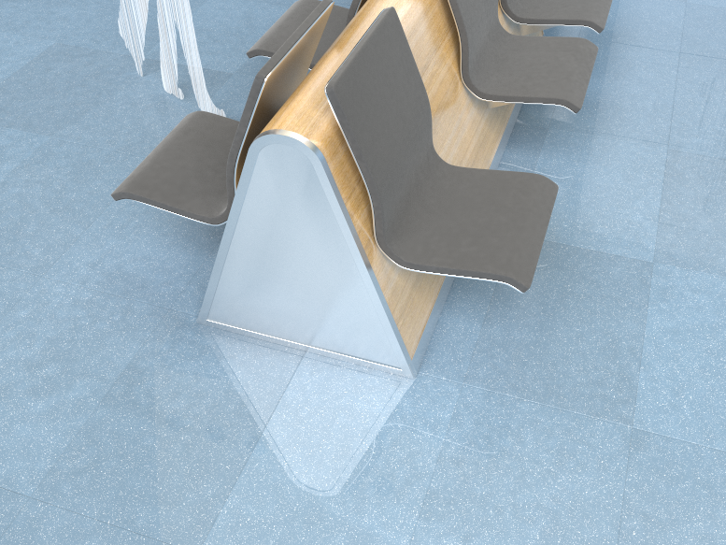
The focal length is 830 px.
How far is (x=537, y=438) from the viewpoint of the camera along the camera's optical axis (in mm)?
2328

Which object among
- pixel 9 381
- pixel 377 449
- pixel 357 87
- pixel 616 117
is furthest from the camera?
pixel 616 117

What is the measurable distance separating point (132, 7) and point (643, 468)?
110 inches

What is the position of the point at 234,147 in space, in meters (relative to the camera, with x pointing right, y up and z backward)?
(-0.35, 0.34, -2.25)

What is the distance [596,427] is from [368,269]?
0.79 m

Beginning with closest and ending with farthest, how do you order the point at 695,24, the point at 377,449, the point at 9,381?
the point at 377,449 < the point at 9,381 < the point at 695,24

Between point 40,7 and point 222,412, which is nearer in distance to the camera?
point 222,412

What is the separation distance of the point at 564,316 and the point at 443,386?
503mm

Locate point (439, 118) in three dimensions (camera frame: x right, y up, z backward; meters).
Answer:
(0.26, 0.52, -2.78)

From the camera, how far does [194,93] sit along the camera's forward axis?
3.53 m

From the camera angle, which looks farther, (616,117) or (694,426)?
(616,117)

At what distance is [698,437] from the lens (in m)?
2.32

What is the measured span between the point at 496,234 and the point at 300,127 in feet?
2.15

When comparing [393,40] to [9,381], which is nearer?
[393,40]

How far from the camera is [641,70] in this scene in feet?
12.7

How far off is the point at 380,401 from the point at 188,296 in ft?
2.53

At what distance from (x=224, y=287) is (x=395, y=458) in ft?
2.38

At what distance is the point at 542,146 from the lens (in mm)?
3399

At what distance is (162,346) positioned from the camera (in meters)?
2.60

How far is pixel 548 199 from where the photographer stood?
2494 mm

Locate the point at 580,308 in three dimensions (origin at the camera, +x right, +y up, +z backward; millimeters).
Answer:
(711, -119, -2703)

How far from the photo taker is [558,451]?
230 centimetres

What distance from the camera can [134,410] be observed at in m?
2.42
